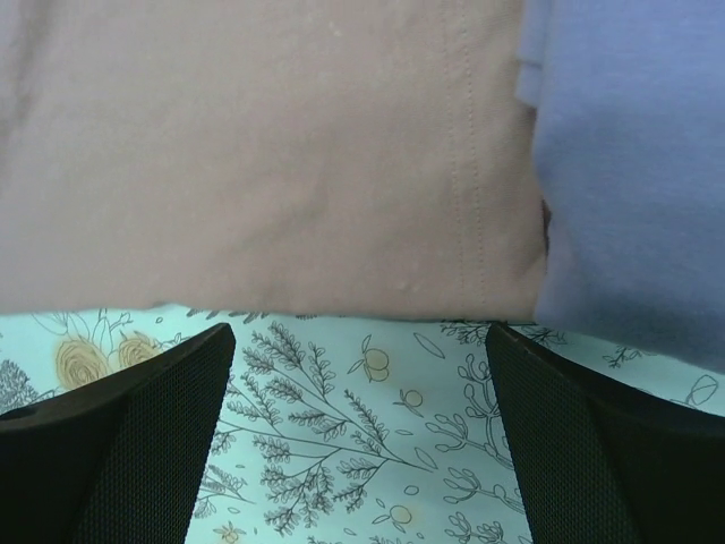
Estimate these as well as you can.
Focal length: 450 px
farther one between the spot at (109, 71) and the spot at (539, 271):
the spot at (109, 71)
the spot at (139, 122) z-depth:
178 millimeters
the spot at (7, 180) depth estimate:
211 millimeters
